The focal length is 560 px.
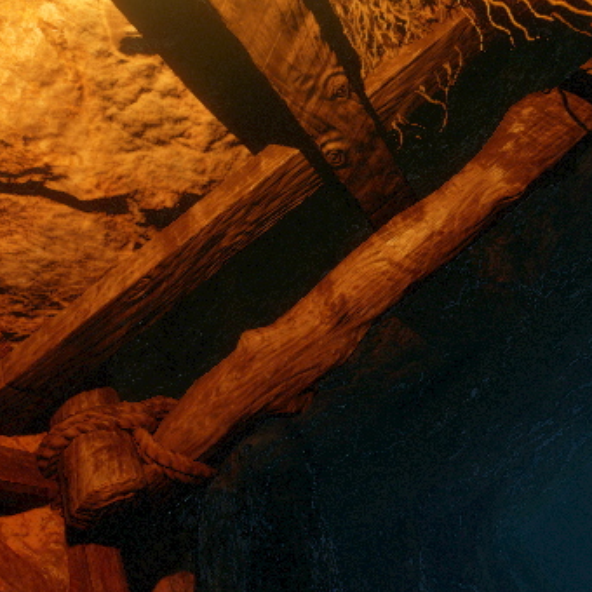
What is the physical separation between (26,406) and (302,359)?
122 cm

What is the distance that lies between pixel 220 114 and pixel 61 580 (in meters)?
2.09

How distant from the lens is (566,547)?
44.8ft

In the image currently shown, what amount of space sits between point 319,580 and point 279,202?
3.80m

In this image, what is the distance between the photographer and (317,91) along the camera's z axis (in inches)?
84.8

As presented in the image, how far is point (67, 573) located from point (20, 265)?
1312 mm

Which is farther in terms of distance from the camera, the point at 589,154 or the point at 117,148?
the point at 589,154

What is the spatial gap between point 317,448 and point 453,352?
1.55m

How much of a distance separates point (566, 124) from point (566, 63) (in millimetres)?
1273

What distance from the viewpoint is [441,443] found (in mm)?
6942

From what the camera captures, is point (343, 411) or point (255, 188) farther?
point (343, 411)

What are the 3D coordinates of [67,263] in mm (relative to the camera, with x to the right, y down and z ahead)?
(-982, -168, 2690)

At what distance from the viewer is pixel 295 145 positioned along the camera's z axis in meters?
2.49

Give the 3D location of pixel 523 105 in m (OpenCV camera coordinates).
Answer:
(1.15, -0.96, 2.57)

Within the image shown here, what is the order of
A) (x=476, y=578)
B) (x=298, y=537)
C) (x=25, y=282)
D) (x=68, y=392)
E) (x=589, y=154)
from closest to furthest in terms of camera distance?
1. (x=25, y=282)
2. (x=68, y=392)
3. (x=589, y=154)
4. (x=298, y=537)
5. (x=476, y=578)

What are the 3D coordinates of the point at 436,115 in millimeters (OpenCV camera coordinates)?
(829, -1070, 3102)

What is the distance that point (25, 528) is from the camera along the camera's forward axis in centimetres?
279

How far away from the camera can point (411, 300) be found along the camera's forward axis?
4.47 meters

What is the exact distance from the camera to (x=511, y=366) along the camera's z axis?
658 centimetres

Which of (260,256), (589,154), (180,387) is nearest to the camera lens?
(260,256)

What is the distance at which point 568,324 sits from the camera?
6470 mm

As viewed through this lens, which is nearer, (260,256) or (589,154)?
(260,256)

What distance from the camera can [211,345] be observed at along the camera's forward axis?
12.2 ft
